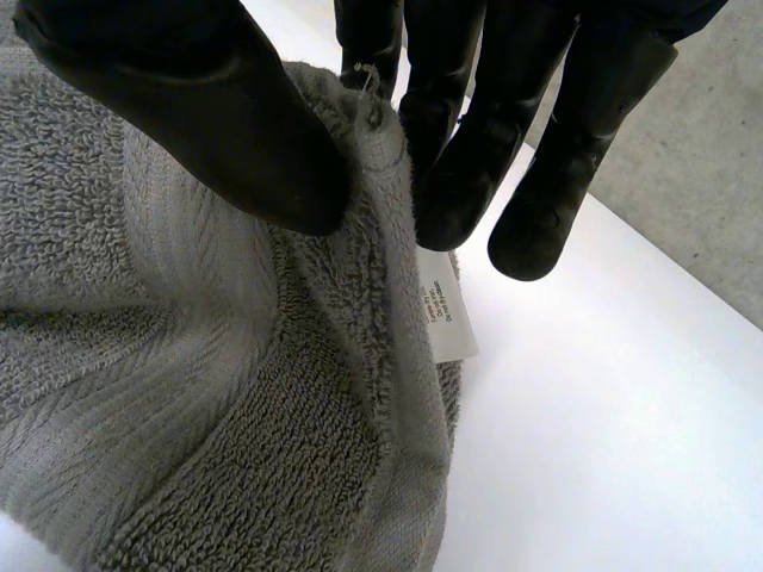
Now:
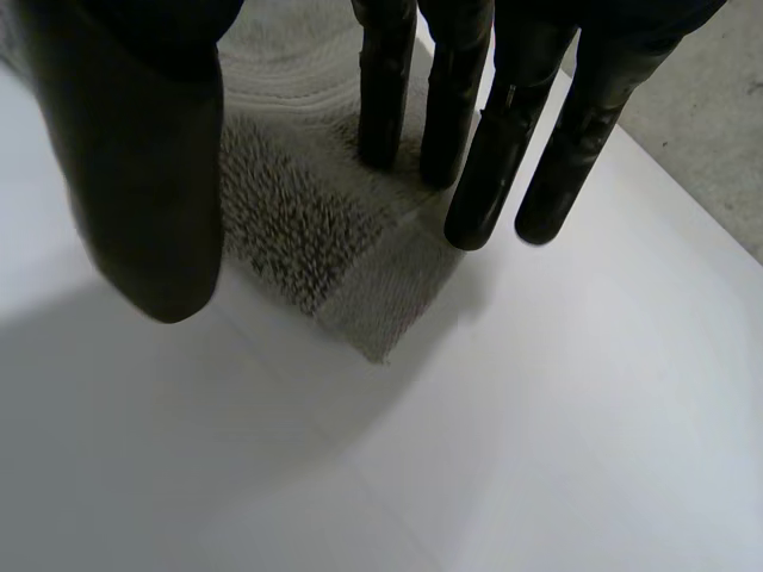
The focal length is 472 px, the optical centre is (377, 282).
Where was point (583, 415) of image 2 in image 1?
out of view
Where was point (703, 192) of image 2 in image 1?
[745, 303]
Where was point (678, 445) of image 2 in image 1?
out of view
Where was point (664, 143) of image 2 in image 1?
[695, 254]
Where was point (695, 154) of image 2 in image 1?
[730, 265]
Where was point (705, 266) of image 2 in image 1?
[758, 391]
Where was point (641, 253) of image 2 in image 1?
[684, 386]
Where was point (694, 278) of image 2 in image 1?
[747, 407]
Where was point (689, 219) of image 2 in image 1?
[733, 336]
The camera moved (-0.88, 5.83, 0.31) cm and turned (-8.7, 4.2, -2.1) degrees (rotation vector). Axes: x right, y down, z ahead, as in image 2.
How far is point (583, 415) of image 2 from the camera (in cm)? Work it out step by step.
Match in image 1: out of view, so can't triangulate
Depth by eye ≈ 27.9 cm
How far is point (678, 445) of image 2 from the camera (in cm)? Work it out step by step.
Match in image 1: out of view, so can't triangulate
Depth by eye ≈ 30.6 cm
